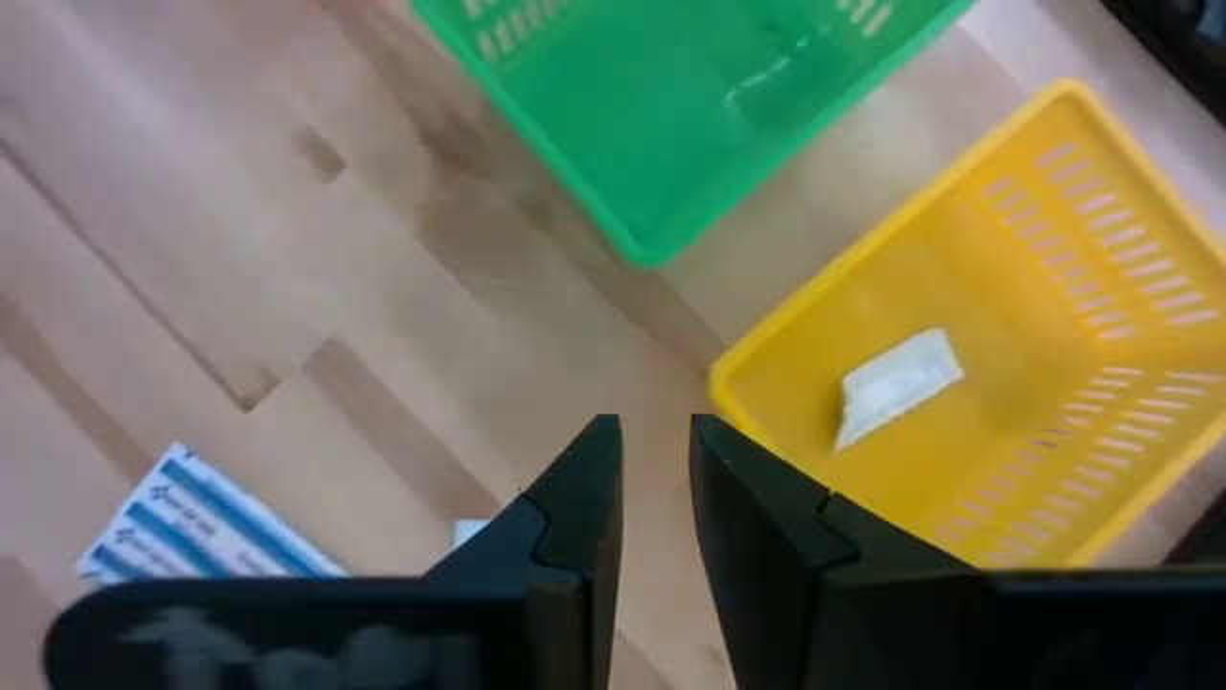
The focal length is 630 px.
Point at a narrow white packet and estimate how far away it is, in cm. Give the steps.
Pixel: (908, 372)
Edges: (844, 412), (951, 349)
Size in pixels = √((951 − 844)² + (412 − 349)²) = 124 px
Physical size ≈ 4.9 cm
Distance = focal length × physical size ÷ size in pixels = 630 × 4.9 ÷ 124 = 24.9 cm
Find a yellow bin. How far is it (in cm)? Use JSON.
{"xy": [1048, 257], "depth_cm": 23.0}
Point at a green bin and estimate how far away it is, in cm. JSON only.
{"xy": [665, 94], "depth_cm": 23.9}
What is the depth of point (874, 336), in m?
0.236
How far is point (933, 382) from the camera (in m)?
0.234
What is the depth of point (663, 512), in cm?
22.5
